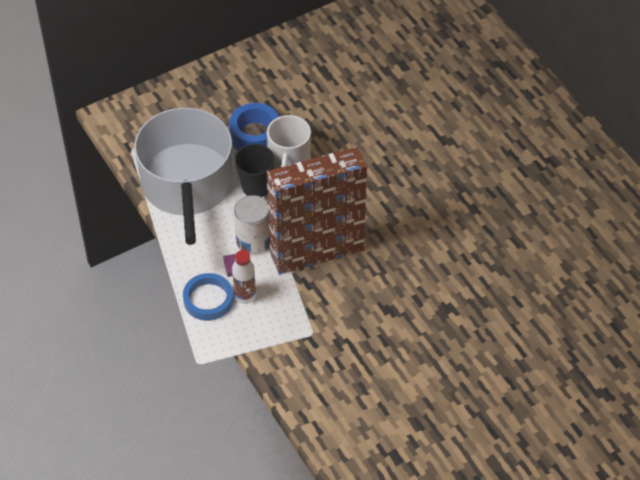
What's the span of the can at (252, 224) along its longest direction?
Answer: Around 0.12 meters long.
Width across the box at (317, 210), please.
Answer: Something like 0.19 meters.
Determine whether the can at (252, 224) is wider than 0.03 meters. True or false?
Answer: true
